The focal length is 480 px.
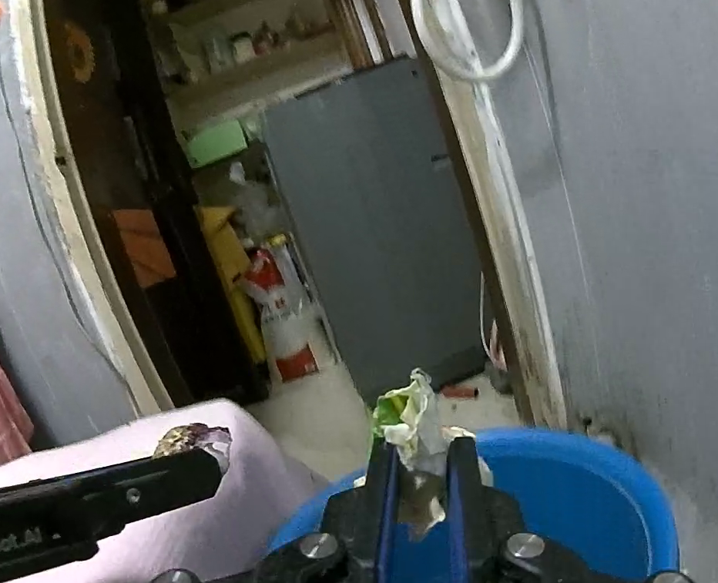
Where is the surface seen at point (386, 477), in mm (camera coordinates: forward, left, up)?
(96, -5, -40)

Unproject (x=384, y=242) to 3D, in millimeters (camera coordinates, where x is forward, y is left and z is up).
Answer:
(1134, -61, 117)

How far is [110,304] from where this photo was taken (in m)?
0.753

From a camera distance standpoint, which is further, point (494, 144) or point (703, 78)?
point (494, 144)

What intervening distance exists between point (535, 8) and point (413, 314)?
0.779 m

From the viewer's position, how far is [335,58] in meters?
1.895

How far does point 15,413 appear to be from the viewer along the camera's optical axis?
0.666 m

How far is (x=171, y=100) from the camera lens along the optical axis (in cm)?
182.7

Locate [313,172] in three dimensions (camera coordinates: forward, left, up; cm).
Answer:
(107.7, 11.0, 27.5)

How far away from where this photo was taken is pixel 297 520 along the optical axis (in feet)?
1.057

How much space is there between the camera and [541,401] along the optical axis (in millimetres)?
889

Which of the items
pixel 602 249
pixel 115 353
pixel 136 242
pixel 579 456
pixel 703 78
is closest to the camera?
pixel 579 456

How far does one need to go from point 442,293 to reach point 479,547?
3.697ft

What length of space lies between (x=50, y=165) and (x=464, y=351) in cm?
106.0

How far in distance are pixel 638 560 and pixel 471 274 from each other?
1.005m

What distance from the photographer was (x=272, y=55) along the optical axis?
184.7cm

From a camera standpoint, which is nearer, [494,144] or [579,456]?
[579,456]

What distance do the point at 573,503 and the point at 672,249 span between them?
39.8 cm

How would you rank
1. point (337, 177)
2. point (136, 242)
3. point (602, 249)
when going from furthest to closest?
point (136, 242)
point (337, 177)
point (602, 249)

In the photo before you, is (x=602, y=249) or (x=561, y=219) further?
(x=561, y=219)

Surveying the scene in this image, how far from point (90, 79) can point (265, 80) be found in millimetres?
834

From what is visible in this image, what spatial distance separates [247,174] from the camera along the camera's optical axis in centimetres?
167.9

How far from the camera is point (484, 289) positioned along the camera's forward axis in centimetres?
118.7
